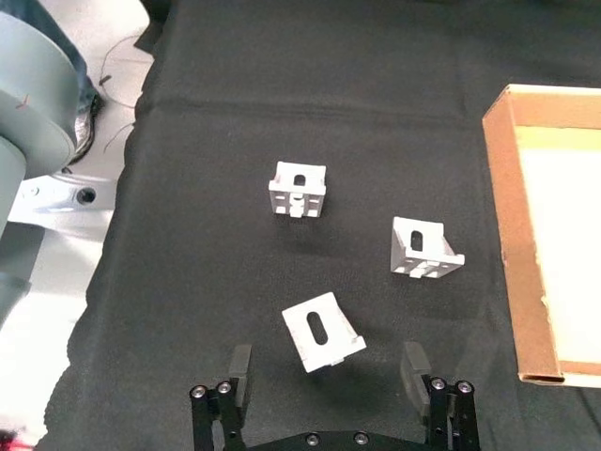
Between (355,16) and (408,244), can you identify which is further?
(355,16)

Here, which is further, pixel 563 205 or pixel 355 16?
pixel 355 16

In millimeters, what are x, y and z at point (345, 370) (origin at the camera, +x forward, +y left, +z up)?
(231, -28, -90)

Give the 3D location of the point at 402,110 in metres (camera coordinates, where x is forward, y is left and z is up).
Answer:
(0.300, -0.083, 0.094)

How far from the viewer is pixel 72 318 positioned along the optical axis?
495mm

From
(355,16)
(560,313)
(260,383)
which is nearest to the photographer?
(260,383)

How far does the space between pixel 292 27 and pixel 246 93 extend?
3.18 inches

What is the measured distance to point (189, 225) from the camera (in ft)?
0.85

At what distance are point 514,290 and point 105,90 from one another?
46.47 inches

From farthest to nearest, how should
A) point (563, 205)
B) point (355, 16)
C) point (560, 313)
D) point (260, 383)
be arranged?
point (355, 16)
point (563, 205)
point (560, 313)
point (260, 383)

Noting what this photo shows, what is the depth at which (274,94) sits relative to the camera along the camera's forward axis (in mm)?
300

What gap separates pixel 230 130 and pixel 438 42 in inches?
7.91

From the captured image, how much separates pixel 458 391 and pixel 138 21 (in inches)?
54.33

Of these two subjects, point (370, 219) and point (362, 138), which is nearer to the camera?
point (370, 219)

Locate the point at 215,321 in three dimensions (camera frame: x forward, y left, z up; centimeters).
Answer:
(23.8, 5.4, -6.2)

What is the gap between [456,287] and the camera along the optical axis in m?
0.25

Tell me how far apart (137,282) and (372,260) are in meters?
0.16

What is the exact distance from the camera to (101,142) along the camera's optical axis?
1.02 meters

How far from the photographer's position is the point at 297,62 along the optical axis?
31.2 cm

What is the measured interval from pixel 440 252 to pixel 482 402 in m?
0.10

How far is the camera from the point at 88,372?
226mm

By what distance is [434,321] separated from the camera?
0.24 metres

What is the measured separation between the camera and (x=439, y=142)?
0.955ft
